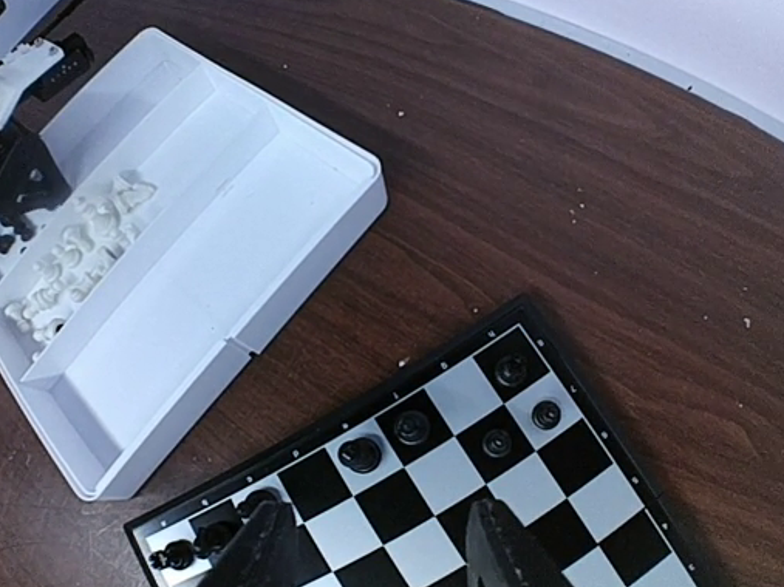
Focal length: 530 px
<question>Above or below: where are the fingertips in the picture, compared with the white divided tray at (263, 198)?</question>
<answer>below</answer>
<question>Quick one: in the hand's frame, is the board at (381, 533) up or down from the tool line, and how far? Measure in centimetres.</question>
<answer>down 15 centimetres</answer>
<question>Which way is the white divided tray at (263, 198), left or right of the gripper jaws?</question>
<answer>left</answer>
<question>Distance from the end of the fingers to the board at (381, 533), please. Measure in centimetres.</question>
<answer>18 centimetres</answer>
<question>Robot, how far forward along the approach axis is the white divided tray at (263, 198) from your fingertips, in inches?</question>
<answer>11 inches</answer>
